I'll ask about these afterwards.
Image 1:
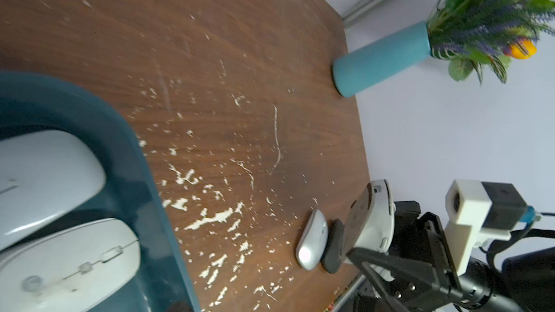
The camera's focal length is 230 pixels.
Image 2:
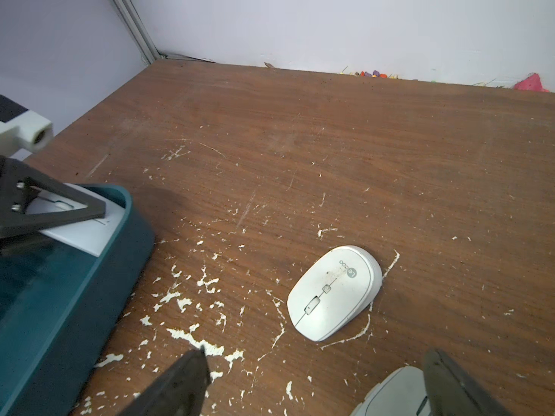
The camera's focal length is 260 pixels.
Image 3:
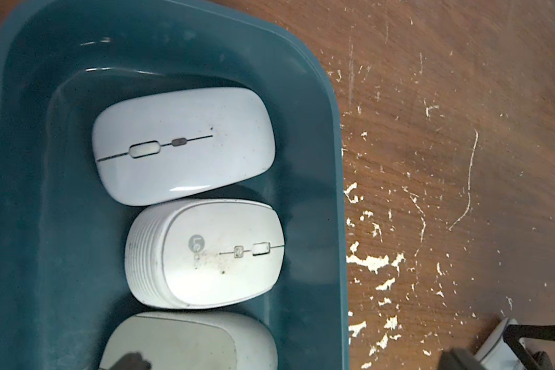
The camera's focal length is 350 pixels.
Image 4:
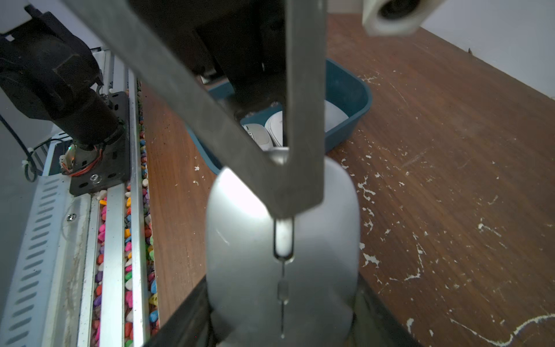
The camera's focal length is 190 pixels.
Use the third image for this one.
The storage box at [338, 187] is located 5 inches from the end effector's fingertips.
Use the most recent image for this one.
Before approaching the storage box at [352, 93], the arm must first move 4 inches right and 2 inches up.
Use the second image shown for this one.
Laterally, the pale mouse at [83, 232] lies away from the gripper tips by 9 inches left.
